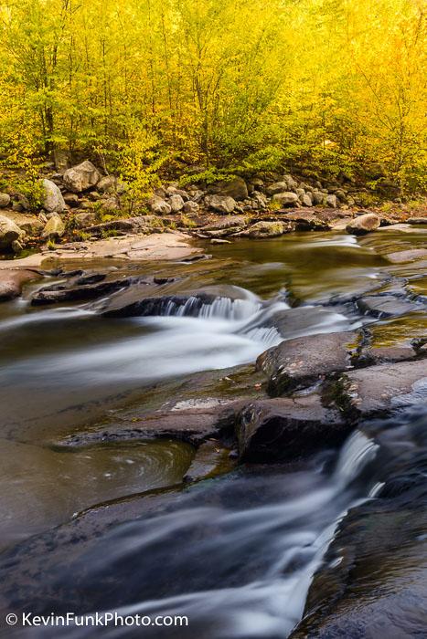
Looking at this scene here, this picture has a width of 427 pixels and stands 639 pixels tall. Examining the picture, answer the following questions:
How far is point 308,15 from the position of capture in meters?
19.9

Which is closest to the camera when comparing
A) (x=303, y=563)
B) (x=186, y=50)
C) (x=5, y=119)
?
(x=303, y=563)

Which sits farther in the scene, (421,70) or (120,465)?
(421,70)

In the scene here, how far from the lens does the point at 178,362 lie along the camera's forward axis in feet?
18.4

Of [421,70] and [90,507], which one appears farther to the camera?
[421,70]

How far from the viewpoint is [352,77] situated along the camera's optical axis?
1828cm

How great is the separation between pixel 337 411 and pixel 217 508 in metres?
0.96

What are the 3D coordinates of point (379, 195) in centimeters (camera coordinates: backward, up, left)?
(-1944, 490, -658)

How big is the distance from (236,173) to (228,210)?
2851 millimetres

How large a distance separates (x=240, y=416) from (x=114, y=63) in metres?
16.1

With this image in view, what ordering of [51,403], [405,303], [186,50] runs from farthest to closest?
1. [186,50]
2. [405,303]
3. [51,403]

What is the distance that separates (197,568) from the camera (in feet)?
7.52

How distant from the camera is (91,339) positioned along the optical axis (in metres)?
6.43

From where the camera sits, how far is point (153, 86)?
1723 centimetres

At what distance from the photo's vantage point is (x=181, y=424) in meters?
3.62

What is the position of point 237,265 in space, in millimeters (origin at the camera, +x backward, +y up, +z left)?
(-9453, 1046, -457)

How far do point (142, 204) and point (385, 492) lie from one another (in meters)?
13.4

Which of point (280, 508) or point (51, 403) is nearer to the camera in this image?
point (280, 508)

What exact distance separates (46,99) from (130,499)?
600 inches

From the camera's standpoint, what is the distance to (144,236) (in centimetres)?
1255

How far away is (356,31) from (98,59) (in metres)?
11.3

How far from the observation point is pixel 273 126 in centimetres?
1656

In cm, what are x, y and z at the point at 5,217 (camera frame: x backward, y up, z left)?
(-1223, 254, 519)
